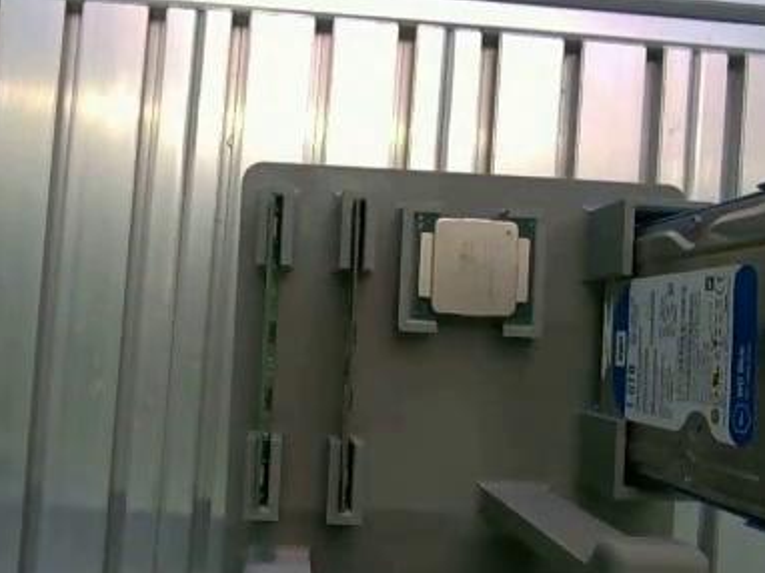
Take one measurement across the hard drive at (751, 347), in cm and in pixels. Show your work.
Physical size: about 10.2 cm
Edges: (747, 516), (756, 196)
Size in the image = sqrt((756 - 747)^2 + (516 - 196)^2) = 320 px
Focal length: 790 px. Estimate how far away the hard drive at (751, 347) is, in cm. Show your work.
Depth = focal length * physical size / size in the image = 790 * 10.2 / 320 = 25.2 cm
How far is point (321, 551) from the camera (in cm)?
35.7
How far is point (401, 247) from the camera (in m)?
0.354
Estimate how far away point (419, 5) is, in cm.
37.4
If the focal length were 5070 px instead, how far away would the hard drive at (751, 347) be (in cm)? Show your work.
Depth = focal length * physical size / size in the image = 5070 * 10.2 / 320 = 161.6 cm
